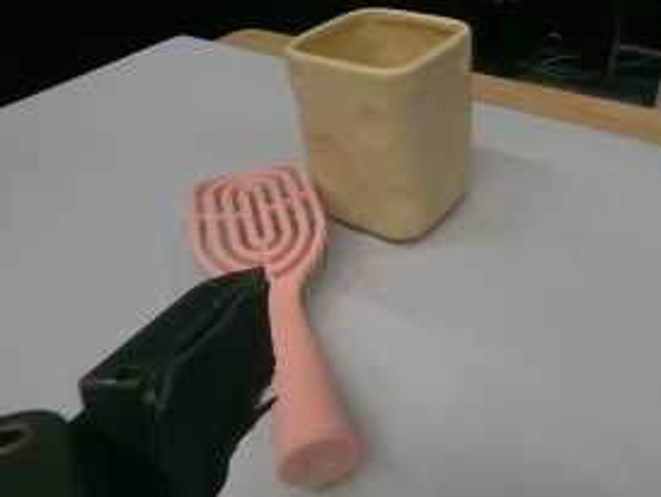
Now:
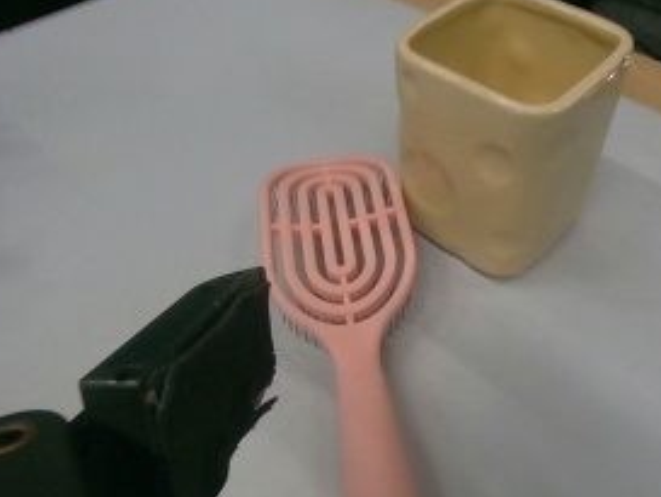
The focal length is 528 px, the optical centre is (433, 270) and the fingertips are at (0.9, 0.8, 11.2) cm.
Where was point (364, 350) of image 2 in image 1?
[285, 296]
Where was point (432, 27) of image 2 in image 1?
[315, 38]
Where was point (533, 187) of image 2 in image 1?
[408, 141]
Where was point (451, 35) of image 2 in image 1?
[334, 47]
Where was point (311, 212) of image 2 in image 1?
[234, 205]
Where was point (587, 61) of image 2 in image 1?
[434, 44]
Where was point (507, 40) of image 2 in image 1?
[382, 50]
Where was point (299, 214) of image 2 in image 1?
[223, 208]
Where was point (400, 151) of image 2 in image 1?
[306, 153]
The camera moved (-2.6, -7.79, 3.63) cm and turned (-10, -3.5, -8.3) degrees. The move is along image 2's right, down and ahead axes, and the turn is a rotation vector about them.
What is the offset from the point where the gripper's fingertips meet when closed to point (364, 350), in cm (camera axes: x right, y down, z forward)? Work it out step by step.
Match in image 1: (285, 296)
Lens distortion: small
Corrected for the turn = (285, 296) rotated by (10, 3.5, 8.3) degrees = (322, 185)
Parallax in y = 185 - 350 = -165 px
Pixels from centre = 185 - 270 = -85 px
Depth = (focal length * move down - pixels from centre * move ahead) / parallax = (528 * (-7.79) - (-85) * 3.63) / (-165) = (-4113.12 - (-308.55)) / (-165) = -3804.57 / (-165) = 23.1 cm
Right of the camera = (x - centre x) * depth / focal length = (364 - 433) * 23.1 / 528 = -3.0 cm
Down from the camera = (y - centre y) * depth / focal length = (350 - 270) * 23.1 / 528 = 3.5 cm
From the fingertips = (right, down, depth) - fingertips = (-3.0, 3.5, 23.1) - (0.9, 0.8, 11.2) = (-3.9, 2.7, 11.9) cm
Would the fingertips close on that exact spot? no
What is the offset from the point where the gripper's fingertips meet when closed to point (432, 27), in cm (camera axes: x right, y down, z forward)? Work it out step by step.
Match in image 1: (315, 38)
Lens distortion: small
Corrected for the turn = (315, 38) rotated by (10, 3.5, 8.3) degrees = (383, -93)
Parallax in y = -93 - 27 = -120 px
Pixels from centre = -93 - 270 = -363 px
Depth = (focal length * move down - pixels from centre * move ahead) / parallax = (528 * (-7.79) - (-363) * 3.63) / (-120) = (-4113.12 - (-1317.69)) / (-120) = -2795.43 / (-120) = 23.3 cm
Right of the camera = (x - centre x) * depth / focal length = (432 - 433) * 23.3 / 528 = 0.0 cm
Down from the camera = (y - centre y) * depth / focal length = (27 - 270) * 23.3 / 528 = -10.7 cm
From the fingertips = (right, down, depth) - fingertips = (0.0, -10.7, 23.3) - (0.9, 0.8, 11.2) = (-0.9, -11.5, 12.1) cm
Would the fingertips close on that exact spot? no
